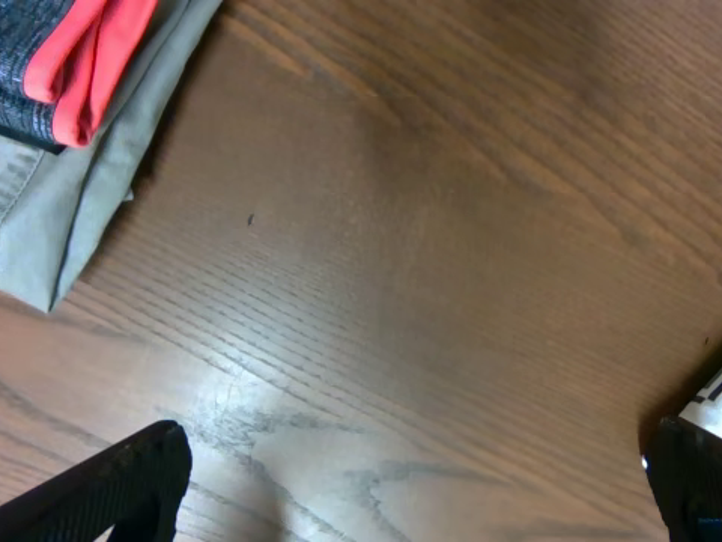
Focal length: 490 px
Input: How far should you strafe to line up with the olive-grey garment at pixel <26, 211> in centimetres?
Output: Looks like 18.7 cm left.
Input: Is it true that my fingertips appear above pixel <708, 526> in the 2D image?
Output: Yes.
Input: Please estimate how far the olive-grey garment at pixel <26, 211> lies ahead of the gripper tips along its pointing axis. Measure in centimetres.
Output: Close to 14.8 cm.
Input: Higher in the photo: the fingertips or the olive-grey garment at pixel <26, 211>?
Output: In the photo, the olive-grey garment at pixel <26, 211> appears higher than the fingertips.
